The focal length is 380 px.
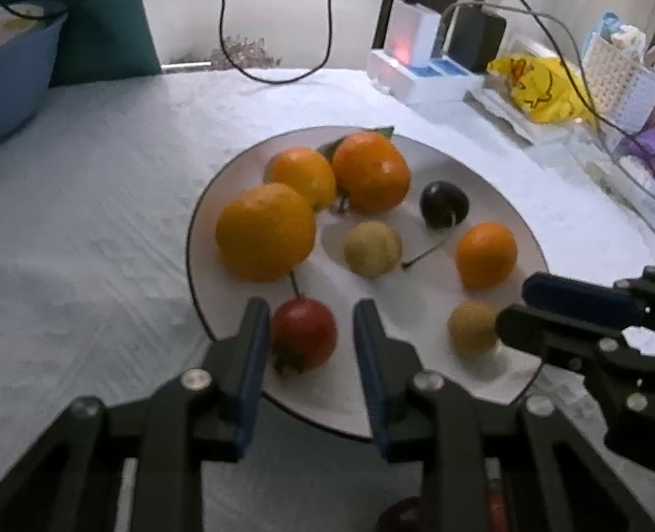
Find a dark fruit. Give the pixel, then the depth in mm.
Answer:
[399, 531], 102 mm

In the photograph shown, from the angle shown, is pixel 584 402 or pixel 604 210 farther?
pixel 604 210

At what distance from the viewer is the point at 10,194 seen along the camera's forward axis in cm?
16.5

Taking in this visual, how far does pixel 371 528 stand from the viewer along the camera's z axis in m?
0.117

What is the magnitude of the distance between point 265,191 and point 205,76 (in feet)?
0.684

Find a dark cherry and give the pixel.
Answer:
[443, 204]

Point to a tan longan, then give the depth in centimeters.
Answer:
(474, 329), 14.9 centimeters

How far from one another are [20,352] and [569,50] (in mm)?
2282

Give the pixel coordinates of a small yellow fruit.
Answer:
(371, 248)

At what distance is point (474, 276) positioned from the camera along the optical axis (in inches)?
6.92

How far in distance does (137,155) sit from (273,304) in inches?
5.48

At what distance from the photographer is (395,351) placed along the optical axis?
0.313ft

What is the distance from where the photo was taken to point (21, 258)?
146 mm

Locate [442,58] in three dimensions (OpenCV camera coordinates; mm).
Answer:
(127, -218, 340)

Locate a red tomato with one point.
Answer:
(303, 335)

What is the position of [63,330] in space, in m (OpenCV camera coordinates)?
(-0.116, 0.033, 0.134)

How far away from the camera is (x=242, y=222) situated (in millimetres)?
140

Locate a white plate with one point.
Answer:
[432,157]

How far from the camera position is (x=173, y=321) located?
152mm

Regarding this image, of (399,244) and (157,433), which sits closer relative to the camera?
(157,433)

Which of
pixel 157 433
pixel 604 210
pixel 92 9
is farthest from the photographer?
pixel 604 210

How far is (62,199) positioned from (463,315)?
220mm

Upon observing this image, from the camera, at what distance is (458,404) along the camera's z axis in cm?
7.5
